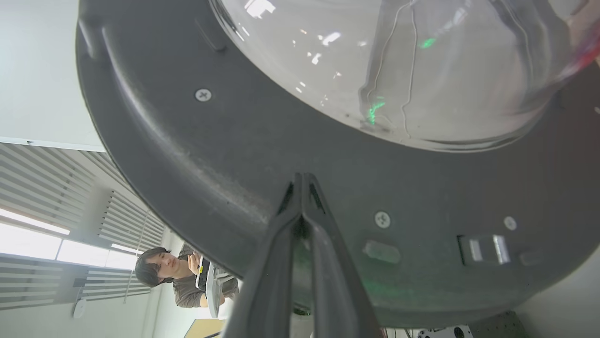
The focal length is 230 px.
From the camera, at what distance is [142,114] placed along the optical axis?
13.0 cm

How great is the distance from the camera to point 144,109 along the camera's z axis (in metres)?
0.130

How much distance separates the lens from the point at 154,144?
128 mm

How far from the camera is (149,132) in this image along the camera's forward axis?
0.129 m
